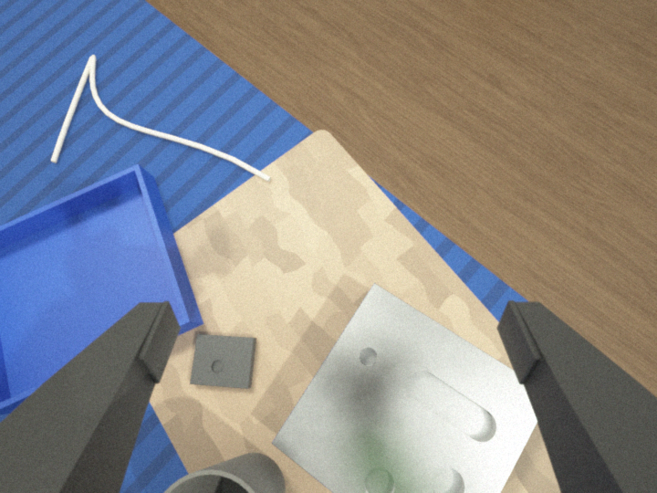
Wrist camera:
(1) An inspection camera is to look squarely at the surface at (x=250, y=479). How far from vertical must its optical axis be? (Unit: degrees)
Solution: About 83 deg
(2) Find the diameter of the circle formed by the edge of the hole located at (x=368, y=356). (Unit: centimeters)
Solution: About 1.6 centimeters
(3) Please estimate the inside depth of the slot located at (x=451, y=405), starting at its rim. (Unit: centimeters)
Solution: About 1.1 centimeters
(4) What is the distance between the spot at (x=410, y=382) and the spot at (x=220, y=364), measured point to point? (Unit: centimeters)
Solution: About 18.9 centimeters
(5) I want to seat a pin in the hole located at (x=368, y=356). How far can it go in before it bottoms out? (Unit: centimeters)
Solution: About 1.5 centimeters
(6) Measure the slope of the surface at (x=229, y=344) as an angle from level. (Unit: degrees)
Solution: About 0 deg
